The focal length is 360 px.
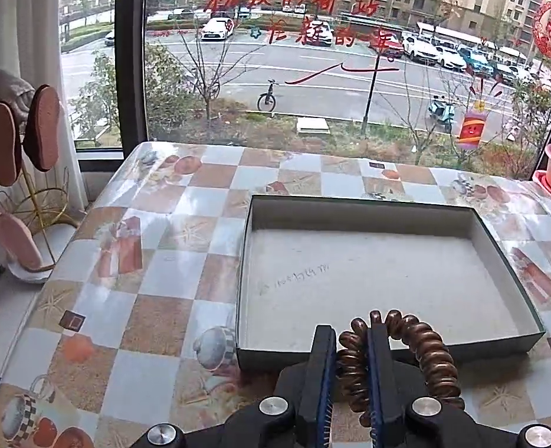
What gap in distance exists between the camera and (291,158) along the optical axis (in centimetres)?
58.1

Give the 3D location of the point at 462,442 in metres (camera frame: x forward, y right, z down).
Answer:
(0.054, 0.034, 0.043)

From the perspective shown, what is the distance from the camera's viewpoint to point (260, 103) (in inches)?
50.38

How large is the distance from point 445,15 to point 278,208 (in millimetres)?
1064

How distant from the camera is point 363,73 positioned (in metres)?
1.174

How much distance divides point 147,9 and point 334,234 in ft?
3.683

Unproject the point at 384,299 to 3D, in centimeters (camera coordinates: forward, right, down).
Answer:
(34.6, 10.8, 7.6)

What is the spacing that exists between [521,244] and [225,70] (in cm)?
109.6

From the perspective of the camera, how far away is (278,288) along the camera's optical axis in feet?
1.173

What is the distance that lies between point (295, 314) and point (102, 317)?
0.191 meters

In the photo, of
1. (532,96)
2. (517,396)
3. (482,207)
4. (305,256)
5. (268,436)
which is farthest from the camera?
(532,96)

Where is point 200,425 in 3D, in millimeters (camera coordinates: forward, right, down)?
(246, -65, 151)

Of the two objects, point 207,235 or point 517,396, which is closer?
point 517,396

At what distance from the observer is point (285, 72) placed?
3.913 ft

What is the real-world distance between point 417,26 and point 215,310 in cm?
116.1

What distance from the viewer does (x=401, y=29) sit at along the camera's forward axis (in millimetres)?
1059

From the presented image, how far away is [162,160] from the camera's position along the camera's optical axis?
556 mm

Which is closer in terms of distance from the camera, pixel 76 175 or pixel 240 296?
pixel 240 296

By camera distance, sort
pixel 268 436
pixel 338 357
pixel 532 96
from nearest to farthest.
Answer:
pixel 268 436 < pixel 338 357 < pixel 532 96

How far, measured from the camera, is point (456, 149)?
51.84 inches

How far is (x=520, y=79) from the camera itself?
109.8cm

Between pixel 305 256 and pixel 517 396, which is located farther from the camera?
pixel 305 256

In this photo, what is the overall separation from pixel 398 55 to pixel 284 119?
0.475m
